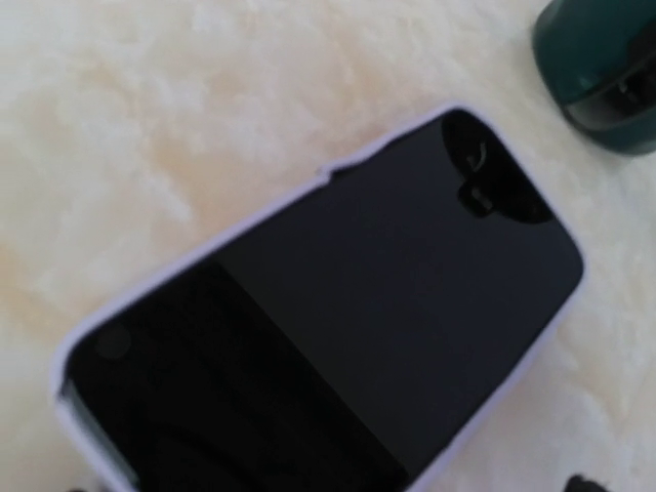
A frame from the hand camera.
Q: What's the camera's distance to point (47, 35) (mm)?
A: Its depth is about 127 millimeters.
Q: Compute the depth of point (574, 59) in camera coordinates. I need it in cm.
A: Looks like 18.9 centimeters.
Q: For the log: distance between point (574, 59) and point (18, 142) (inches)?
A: About 7.7 inches.
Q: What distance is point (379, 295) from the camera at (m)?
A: 0.127 meters or so.
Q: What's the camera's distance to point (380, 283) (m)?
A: I'd say 0.128 meters.
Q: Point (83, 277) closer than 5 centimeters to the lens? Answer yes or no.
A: no
